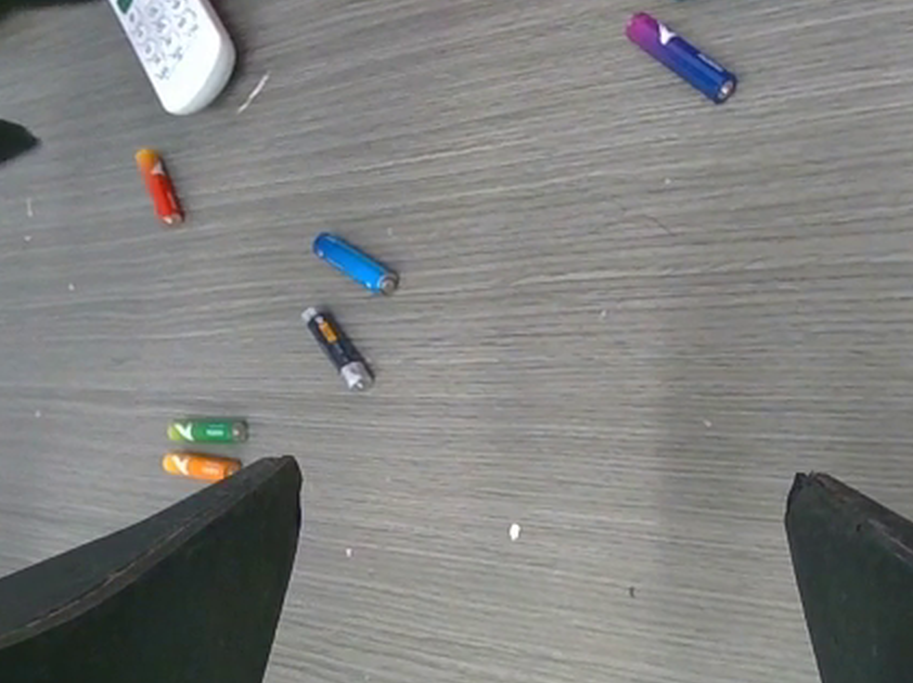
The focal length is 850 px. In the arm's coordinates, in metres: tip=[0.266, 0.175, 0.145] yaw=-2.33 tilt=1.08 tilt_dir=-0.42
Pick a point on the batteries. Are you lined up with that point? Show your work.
Batteries: pixel (354, 263)
Where the gripper would land if lowered vertically: (769, 481)
Gap right in the picture ≈ -0.160 m
Gap up in the picture ≈ 0.085 m
Picture right, in the arm's axes = (cos(yaw), sin(yaw)) = (cos(-2.33), sin(-2.33)) = (-0.688, -0.725)
Picture up, in the arm's axes = (-sin(yaw), cos(yaw)) = (0.725, -0.688)
Move = gap right · picture right + gap up · picture up = -0.160 · (-0.688, -0.725) + 0.085 · (0.725, -0.688) = (0.172, 0.058) m
New position = tip + move = (0.266, 0.175) + (0.172, 0.058) = (0.438, 0.233) m
Length of the move = √(0.172² + 0.058²) = 0.182 m
Lined up (within 0.02 m)? 0.182 ≥ 0.02, so no
